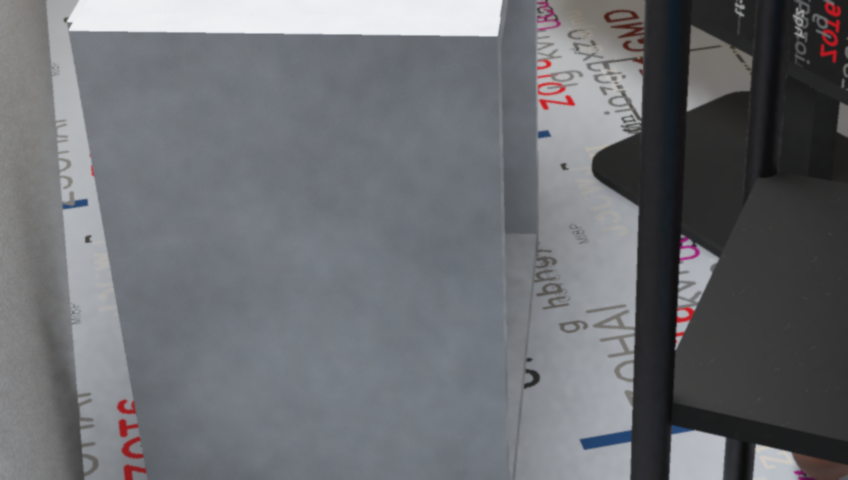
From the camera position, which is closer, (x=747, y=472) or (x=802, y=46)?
(x=747, y=472)

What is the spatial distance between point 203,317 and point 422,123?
164 millimetres

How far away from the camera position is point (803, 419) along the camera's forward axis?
686 millimetres

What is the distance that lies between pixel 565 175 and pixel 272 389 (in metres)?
0.420

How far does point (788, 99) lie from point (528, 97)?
19.7 centimetres

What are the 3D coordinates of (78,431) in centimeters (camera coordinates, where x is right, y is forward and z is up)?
(-20.3, 103.5, -11.3)

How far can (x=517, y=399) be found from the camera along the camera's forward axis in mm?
1034

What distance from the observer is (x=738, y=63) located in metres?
1.391

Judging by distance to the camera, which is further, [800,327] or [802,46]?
[802,46]

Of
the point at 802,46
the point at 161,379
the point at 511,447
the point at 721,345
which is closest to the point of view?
the point at 721,345

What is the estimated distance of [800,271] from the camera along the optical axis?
766mm

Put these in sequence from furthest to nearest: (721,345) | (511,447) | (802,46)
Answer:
(802,46)
(511,447)
(721,345)

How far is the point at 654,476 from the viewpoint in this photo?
713mm

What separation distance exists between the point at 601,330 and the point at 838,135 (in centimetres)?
28.2

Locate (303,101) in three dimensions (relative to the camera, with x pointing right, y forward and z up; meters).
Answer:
(-0.055, 0.808, 0.064)

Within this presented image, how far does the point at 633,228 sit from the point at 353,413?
360 mm

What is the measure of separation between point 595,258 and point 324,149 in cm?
39.7

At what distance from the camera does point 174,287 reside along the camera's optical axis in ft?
2.878

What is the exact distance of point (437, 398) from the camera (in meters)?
0.899

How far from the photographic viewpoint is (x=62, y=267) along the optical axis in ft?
3.732

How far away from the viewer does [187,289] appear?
0.877 m

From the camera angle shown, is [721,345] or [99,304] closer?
[721,345]

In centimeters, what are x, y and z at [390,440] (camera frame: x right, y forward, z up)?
(-1.7, 91.9, -10.5)
